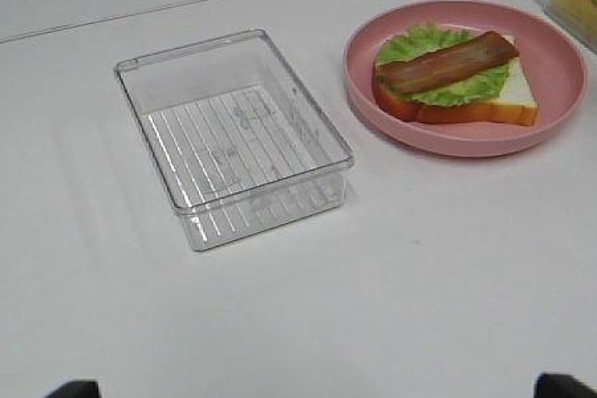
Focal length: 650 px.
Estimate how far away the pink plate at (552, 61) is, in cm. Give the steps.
Real size ≈ 20.3 cm
Edge pixels: (346, 78), (587, 78)
Size in pixels = 587 - 346 = 241 px
Distance from the camera = focal length * real size / size in pixels = 650 * 20.3 / 241 = 54.8 cm
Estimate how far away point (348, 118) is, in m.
0.572
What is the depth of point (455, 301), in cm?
44.2
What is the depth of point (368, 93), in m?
0.579
